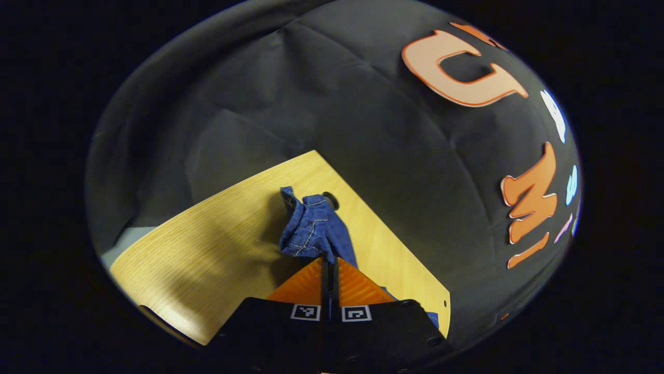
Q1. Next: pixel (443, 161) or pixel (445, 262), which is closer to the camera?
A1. pixel (443, 161)

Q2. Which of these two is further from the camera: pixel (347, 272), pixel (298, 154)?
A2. pixel (298, 154)

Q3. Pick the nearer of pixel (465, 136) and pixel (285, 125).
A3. pixel (465, 136)

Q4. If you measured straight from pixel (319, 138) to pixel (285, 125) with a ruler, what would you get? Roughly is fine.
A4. 115 mm

